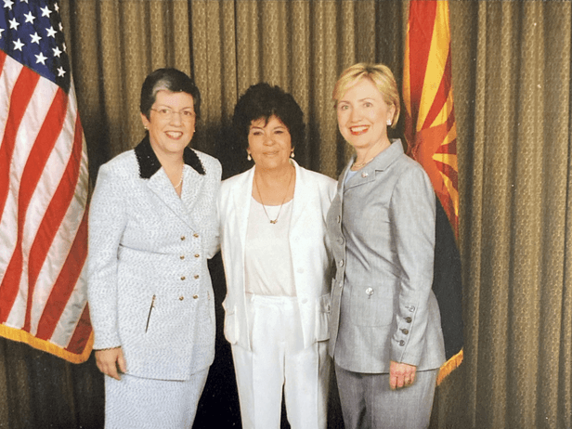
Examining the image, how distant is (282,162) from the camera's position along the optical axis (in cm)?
169

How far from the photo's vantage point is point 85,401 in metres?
2.03

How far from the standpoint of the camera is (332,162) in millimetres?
2006

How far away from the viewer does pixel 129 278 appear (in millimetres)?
1511

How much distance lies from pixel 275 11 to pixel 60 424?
2.01 metres

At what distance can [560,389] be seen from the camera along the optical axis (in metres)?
2.07

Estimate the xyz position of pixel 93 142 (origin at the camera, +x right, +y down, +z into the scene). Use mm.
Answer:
(-815, -304, 1935)

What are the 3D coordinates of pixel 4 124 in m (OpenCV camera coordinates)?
(-1.02, -0.33, 1.66)

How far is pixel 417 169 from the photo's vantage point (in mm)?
1346

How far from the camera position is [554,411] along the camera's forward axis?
2055 mm

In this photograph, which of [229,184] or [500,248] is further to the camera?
[500,248]

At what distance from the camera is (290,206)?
166cm

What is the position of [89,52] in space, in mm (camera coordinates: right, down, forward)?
(-815, -673, 1898)

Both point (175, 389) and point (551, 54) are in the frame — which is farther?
point (551, 54)

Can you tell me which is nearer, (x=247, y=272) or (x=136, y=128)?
(x=247, y=272)

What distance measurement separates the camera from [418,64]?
1.77 m

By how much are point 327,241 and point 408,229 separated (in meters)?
0.41

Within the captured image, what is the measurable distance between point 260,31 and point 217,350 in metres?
1.39

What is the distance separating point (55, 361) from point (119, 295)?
2.56 feet

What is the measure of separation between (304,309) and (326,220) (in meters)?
0.32

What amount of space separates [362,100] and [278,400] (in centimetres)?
108
